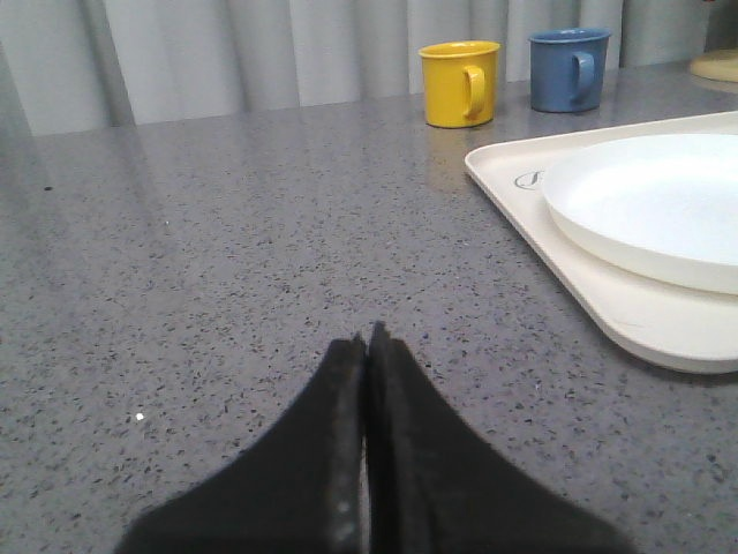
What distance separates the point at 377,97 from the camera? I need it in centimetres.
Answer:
72.0
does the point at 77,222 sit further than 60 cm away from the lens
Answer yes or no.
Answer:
No.
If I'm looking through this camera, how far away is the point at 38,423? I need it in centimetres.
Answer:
22.6
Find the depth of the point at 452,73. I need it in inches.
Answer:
20.7
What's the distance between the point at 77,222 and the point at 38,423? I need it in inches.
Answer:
9.0
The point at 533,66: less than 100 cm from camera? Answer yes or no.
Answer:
Yes.
